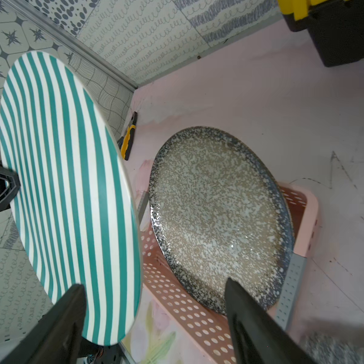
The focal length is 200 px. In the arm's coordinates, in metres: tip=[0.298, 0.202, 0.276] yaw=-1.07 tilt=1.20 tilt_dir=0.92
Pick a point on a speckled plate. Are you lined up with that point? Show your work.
Speckled plate: at (216, 214)
Where the gripper would land if lowered vertically: (285, 305)
Error right in the image: about -0.071 m
Error up in the image: about 0.118 m
Image right, in the arm's axes = (cos(yaw), sin(yaw)) = (cos(-1.07), sin(-1.07)) = (0.480, -0.877)
Image up, in the arm's axes = (-sin(yaw), cos(yaw)) = (0.877, 0.480)
Move = error right * image right + error up * image up = -0.071 * (0.480, -0.877) + 0.118 * (0.877, 0.480) = (0.069, 0.119) m
New position = tip + move = (0.298, 0.202) + (0.069, 0.119) = (0.367, 0.321) m
Length of the move = sqrt(0.069^2 + 0.119^2) = 0.138 m
Lined up (within 0.02 m)? 0.138 >= 0.02, so no
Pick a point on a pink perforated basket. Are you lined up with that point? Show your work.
Pink perforated basket: at (189, 314)
Where the gripper would land if lowered vertically: (285, 305)
Error right in the image: about -0.149 m
Error up in the image: about -0.008 m
Image right, in the arm's axes = (cos(yaw), sin(yaw)) = (cos(-1.07), sin(-1.07)) = (0.480, -0.877)
Image up, in the arm's axes = (-sin(yaw), cos(yaw)) = (0.877, 0.480)
Move = error right * image right + error up * image up = -0.149 * (0.480, -0.877) + (-0.008) * (0.877, 0.480) = (-0.079, 0.127) m
New position = tip + move = (0.298, 0.202) + (-0.079, 0.127) = (0.219, 0.329) m
Length of the move = sqrt((-0.079)^2 + 0.127^2) = 0.150 m
Lined up (within 0.02 m)? 0.150 >= 0.02, so no
